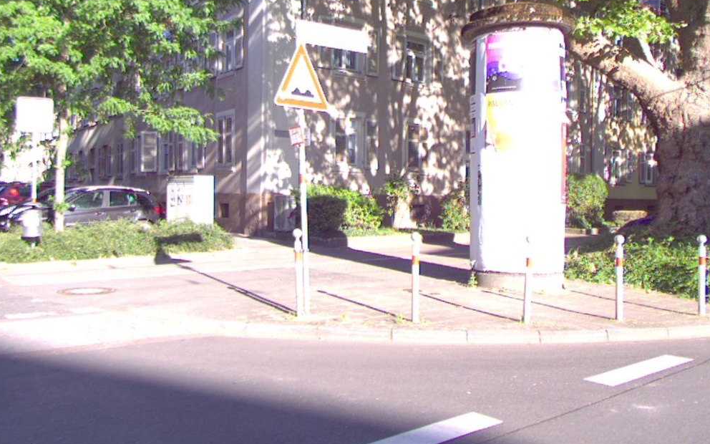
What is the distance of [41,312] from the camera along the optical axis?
7.69 meters

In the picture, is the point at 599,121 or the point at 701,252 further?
the point at 599,121

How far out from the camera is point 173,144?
26833mm

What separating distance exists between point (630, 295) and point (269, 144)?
41.1 ft

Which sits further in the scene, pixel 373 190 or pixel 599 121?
pixel 599 121

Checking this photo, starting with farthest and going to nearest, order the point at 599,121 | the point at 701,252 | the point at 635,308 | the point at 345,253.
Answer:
1. the point at 599,121
2. the point at 345,253
3. the point at 701,252
4. the point at 635,308

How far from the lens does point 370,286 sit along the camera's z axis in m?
10.3

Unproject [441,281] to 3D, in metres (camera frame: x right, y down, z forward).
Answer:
(1.31, 0.88, 11.04)

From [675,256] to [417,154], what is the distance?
1338cm

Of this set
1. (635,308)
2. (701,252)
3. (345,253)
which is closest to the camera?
(635,308)

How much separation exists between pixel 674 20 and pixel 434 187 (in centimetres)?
1357

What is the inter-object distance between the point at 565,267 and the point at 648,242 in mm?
1391

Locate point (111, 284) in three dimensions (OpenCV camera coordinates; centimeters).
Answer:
(-351, 86, 1010)

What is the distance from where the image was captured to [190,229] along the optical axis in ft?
51.7

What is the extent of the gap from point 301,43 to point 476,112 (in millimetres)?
3803

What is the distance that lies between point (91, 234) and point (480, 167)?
8.79 meters

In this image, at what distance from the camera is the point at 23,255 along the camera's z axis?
516 inches

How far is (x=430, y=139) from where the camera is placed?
25204 millimetres

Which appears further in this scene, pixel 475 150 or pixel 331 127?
pixel 331 127

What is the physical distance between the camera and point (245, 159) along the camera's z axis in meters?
21.5

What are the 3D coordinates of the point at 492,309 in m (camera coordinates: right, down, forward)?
(1.64, 1.00, 8.70)

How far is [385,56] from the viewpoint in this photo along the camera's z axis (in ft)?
77.3

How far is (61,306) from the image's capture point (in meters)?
8.17
